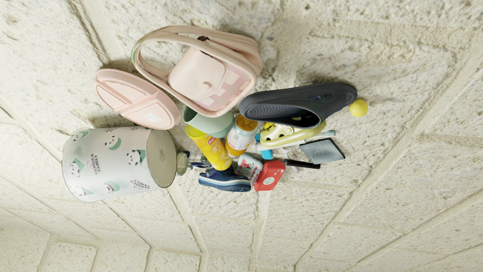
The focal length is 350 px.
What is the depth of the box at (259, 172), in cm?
117.5
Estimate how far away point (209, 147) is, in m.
0.972
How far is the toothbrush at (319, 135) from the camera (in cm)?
95.7
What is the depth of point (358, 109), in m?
0.770
